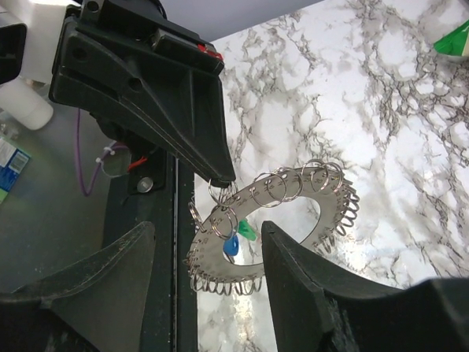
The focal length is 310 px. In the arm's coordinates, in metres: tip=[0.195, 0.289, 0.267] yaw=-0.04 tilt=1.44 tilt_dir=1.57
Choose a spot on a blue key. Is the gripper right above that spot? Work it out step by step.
Blue key: pixel (231, 245)
Spot straight below the gripper: (283, 317)
Error right in the picture ≈ -0.009 m
Error up in the picture ≈ 0.023 m
Picture right, in the arm's axes = (cos(yaw), sin(yaw)) = (cos(-0.04), sin(-0.04)) = (0.999, -0.040)
Picture up, in the arm's axes = (-sin(yaw), cos(yaw)) = (0.040, 0.999)
Move = error right × picture right + error up × picture up = -0.009 × (0.999, -0.040) + 0.023 × (0.040, 0.999) = (-0.008, 0.023) m
New position = tip + move = (0.195, 0.289) + (-0.008, 0.023) = (0.187, 0.312) m
Length of the move = √((-0.008)² + 0.023²) = 0.024 m
Lined up (within 0.02 m)? 0.024 ≥ 0.02, so no
